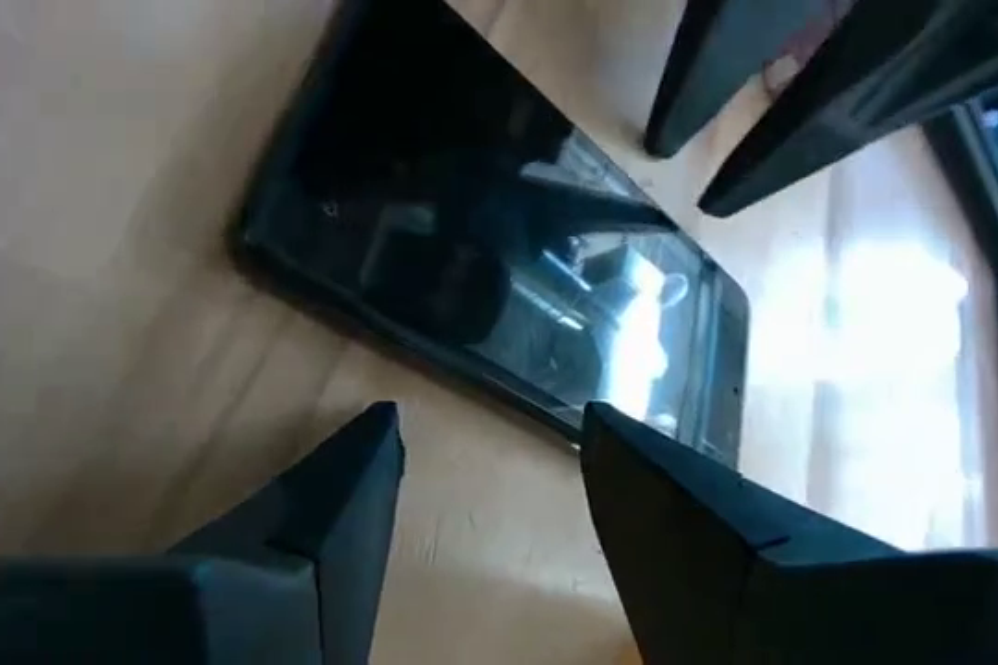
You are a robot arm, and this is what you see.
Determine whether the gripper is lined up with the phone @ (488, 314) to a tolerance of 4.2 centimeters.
Yes
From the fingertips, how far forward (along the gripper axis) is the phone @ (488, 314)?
The phone @ (488, 314) is 0.014 meters ahead.
